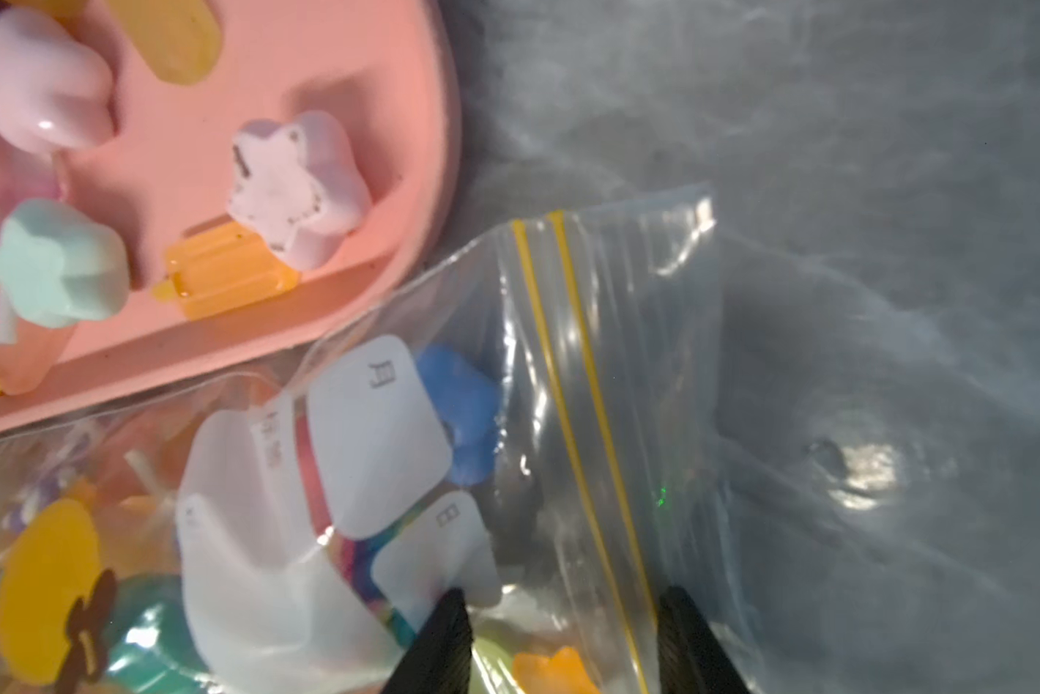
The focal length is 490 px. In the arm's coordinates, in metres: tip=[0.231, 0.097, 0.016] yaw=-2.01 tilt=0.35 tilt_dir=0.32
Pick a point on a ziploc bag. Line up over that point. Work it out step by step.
Ziploc bag: at (190, 622)
Where the gripper would land: (565, 616)
Error right in the image: about -0.060 m
Error up in the image: about 0.006 m
Image right, in the arm's axes = (cos(yaw), sin(yaw)) = (cos(-2.01), sin(-2.01)) = (-0.425, -0.905)
Image up, in the arm's axes = (-sin(yaw), cos(yaw)) = (0.905, -0.425)
Move = error right * image right + error up * image up = -0.060 * (-0.425, -0.905) + 0.006 * (0.905, -0.425) = (0.031, 0.052) m
Goal = tip + move = (0.231, 0.097) + (0.031, 0.052) = (0.262, 0.149) m
Length of the move = sqrt(0.031^2 + 0.052^2) = 0.061 m
Already lined up (within 0.02 m)? 0.061 >= 0.02, so no
